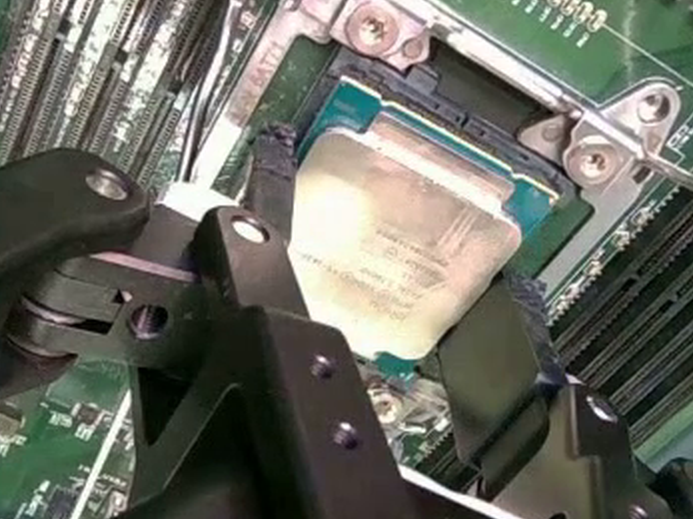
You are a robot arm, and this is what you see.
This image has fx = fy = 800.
Point x=256, y=512 and the black socket located at x=468, y=126: which one is nearer to the camera? Answer in a sentence. -> Checking point x=256, y=512 against the black socket located at x=468, y=126, the one with less depth is point x=256, y=512.
how far away is the chip located at x=418, y=216 from the camera in this shot
Give it in millimetres. Answer in a sentence. -> Seen from the camera, the chip located at x=418, y=216 lies at a depth of 143mm.
Check: point x=486, y=390 nearer than 200mm to camera? Reply YES or NO. -> YES.
Estimate the distance that separates the black socket located at x=468, y=126 and the chip located at x=418, y=216. Give it in millimetres. Answer in a sentence. -> The 3D distance between the black socket located at x=468, y=126 and the chip located at x=418, y=216 comes to 18mm.
Which of point x=110, y=428 or point x=170, y=102 is the shorter distance from the camera? Answer in a sentence. -> For point x=110, y=428 versus point x=170, y=102, closer to the camera is point x=170, y=102.
Camera-to-point x=380, y=210 range in millimetres? Answer in a sentence. -> The depth of point x=380, y=210 is 142mm.
Point x=618, y=232 or point x=386, y=50: which one is nearer the camera? Answer in a sentence. -> Of point x=618, y=232 and point x=386, y=50, the one in front from the camera's view is point x=386, y=50.
